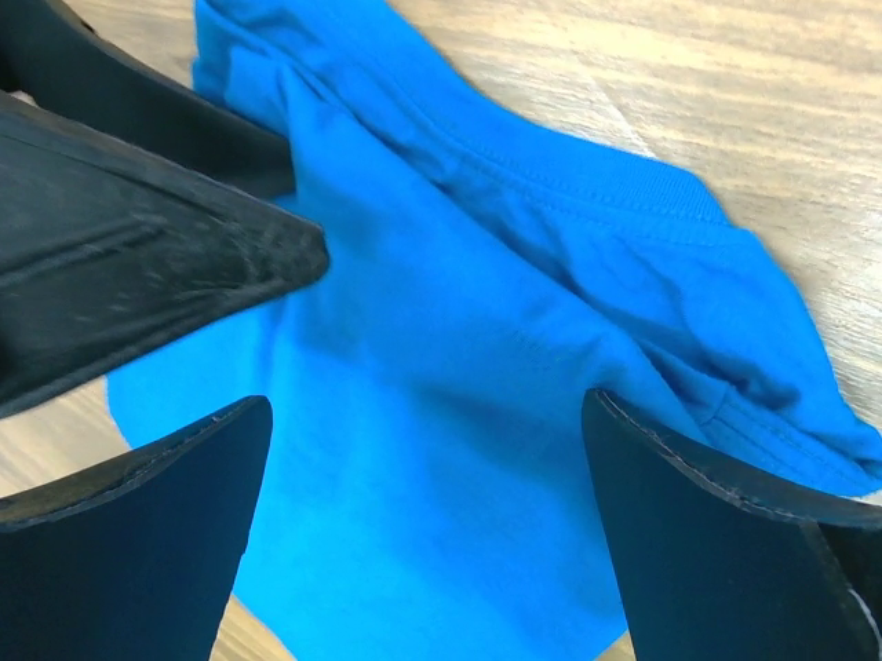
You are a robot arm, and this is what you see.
<question>what's the forward distance to the blue cloth near (525, 265) from the fingertips along the approach axis
No need to be exact.</question>
<answer>37 mm</answer>
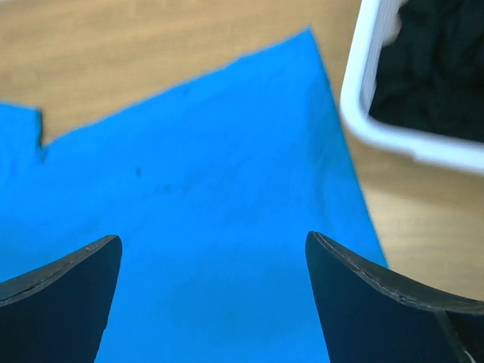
<question>what's the forward distance to the blue cloth near (214, 175) from the fingertips along the approach axis
No need to be exact.</question>
<answer>183 mm</answer>
